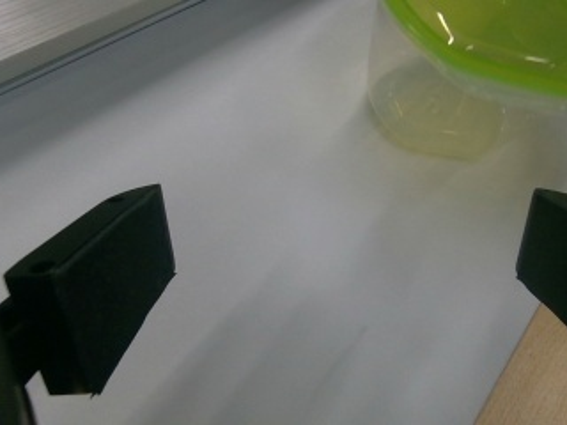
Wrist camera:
Looking at this photo, what's the depth of the point at (147,32)?
a) 0.342 m b) 0.223 m
b
Looking at this photo, what's the depth of the point at (126,277)?
a) 0.085 m b) 0.060 m c) 0.122 m
a
Looking at this photo, what's the depth of the point at (227,199)?
a) 0.336 m b) 0.164 m
b
Looking at this photo, what's the depth of the point at (248,128)?
a) 0.124 m b) 0.055 m c) 0.083 m d) 0.186 m
d
Looking at this photo, what's the depth of the point at (94,82)?
a) 0.199 m b) 0.359 m c) 0.647 m
a
